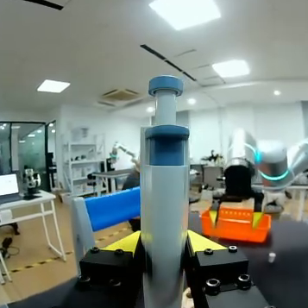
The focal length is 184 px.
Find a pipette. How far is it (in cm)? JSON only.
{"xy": [164, 217], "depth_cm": 7.9}
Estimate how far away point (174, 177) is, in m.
0.079
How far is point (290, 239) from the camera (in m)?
0.558
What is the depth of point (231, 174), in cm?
43.2
